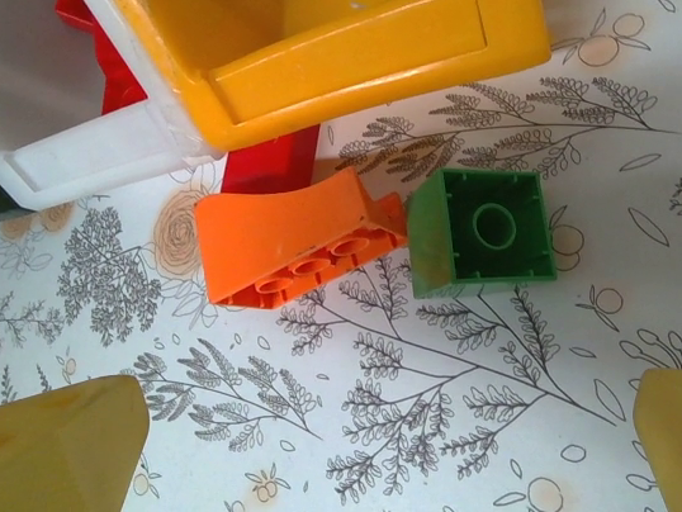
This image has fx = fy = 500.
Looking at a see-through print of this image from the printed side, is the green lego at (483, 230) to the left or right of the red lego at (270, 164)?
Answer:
right
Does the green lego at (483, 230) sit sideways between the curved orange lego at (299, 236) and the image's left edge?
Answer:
no
